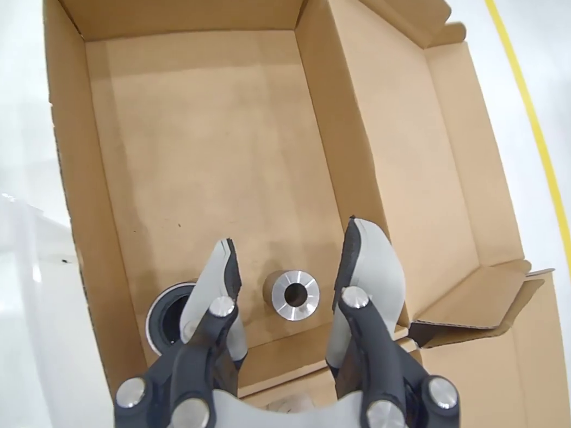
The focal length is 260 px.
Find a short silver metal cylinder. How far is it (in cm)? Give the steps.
Pixel: (293, 295)
Edges: (291, 270), (291, 320)
Span in pixels = 320 - 270 = 50 px
Physical span: about 3.8 cm
Distance = focal length * physical span / span in pixels = 260 * 3.8 / 50 = 19.8 cm
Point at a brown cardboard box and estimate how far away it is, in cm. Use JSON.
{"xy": [259, 106], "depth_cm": 25.3}
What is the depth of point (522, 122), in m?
1.321
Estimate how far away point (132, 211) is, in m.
0.220
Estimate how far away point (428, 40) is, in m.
0.323
